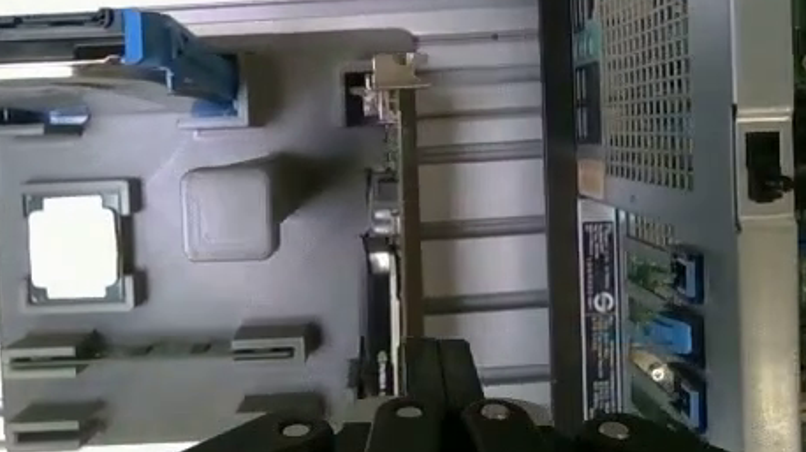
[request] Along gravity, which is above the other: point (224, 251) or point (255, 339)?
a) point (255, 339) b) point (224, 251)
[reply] b
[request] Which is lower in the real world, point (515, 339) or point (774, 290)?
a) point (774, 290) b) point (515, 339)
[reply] b
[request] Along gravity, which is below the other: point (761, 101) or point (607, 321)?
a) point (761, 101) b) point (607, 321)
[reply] b
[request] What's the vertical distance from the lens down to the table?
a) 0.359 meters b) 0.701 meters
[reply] a
